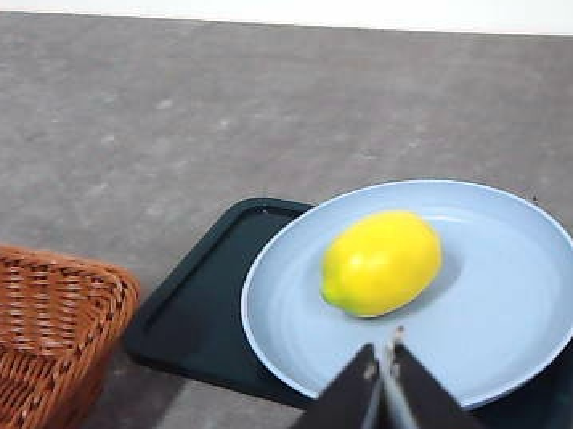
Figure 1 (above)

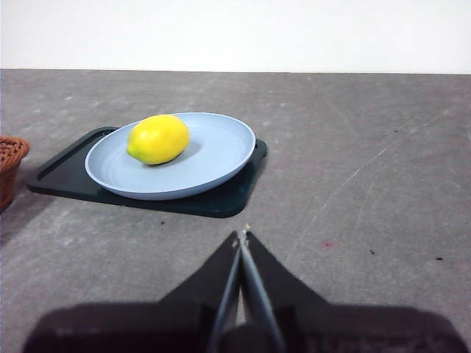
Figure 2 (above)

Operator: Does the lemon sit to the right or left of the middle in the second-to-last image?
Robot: right
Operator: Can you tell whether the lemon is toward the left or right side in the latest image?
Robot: left
